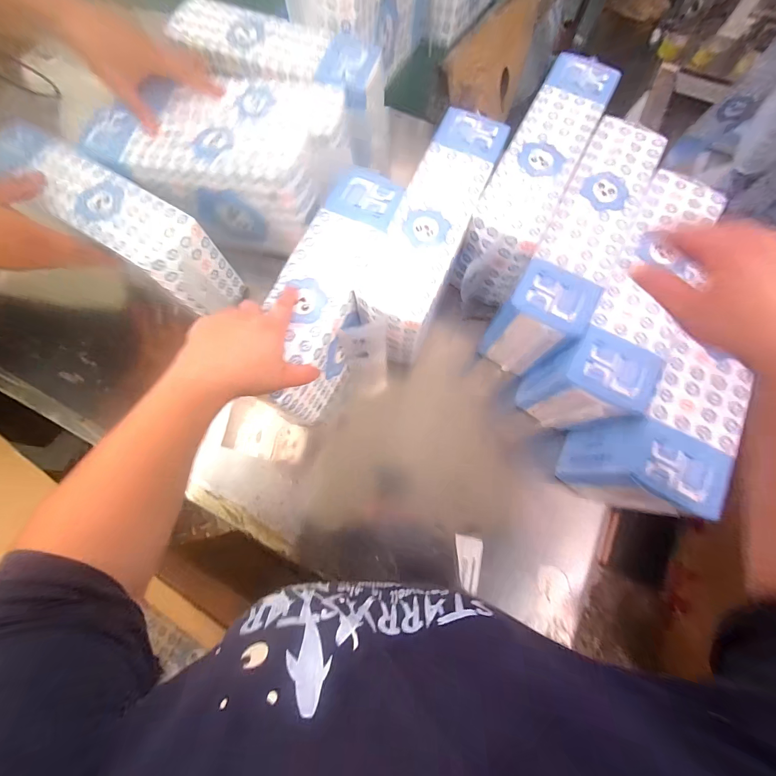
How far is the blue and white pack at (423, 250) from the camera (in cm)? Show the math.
Endpoints: (493, 121), (389, 359)
Actual size ~ 36.6 cm
Size in the image = sqrt((493 - 389)**2 + (359 - 121)**2) = 260 px
Focal length ~ 330 px
Depth = focal length * actual size / size in the image = 330 * 36.6 / 260 = 46.5 cm
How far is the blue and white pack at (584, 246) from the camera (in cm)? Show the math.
Endpoints: (645, 128), (511, 375)
Actual size ~ 40.2 cm
Size in the image = sqrt((645 - 511)**2 + (375 - 128)**2) = 281 px
Depth = focal length * actual size / size in the image = 330 * 40.2 / 281 = 47.2 cm
